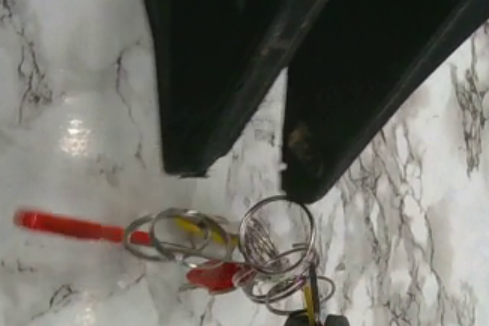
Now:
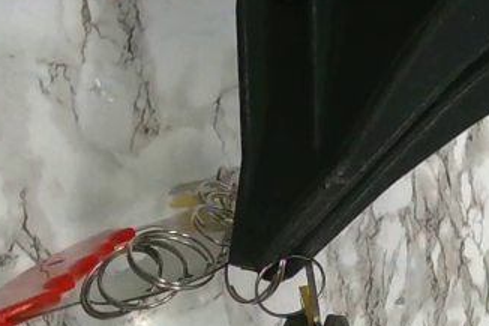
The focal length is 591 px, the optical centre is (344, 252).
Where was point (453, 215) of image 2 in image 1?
[390, 172]
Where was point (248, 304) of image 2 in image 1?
[176, 284]
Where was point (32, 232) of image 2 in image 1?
out of view
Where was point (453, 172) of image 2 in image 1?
[387, 125]
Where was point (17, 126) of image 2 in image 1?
out of view
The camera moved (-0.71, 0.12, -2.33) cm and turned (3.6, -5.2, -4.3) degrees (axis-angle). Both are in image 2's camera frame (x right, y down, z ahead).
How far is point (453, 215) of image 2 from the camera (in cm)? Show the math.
Match in image 1: (390, 172)
Lens distortion: small
Corrected for the turn = (390, 172) rotated by (-3.6, 5.2, 4.3) degrees = (449, 215)
Parallax in x = 449 - 453 = -4 px, too small to triangulate
Depth by eye: about 38.7 cm
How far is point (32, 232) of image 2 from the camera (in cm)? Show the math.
Match in image 1: out of view, so can't triangulate
Depth by eye: about 27.5 cm
